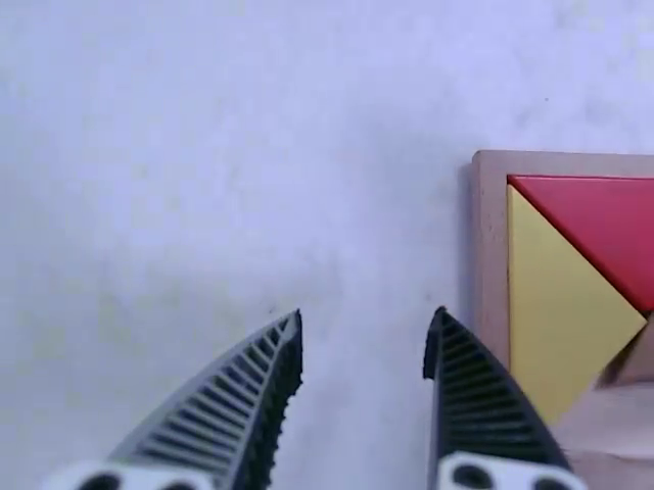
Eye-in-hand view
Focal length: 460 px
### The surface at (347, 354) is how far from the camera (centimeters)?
15.8 centimeters.

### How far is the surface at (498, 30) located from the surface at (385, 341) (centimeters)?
12.3 centimeters.

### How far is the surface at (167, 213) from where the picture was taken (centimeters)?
16.2 centimeters.

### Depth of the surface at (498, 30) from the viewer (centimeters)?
17.5 centimeters.

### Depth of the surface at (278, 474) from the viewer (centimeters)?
15.3 centimeters.

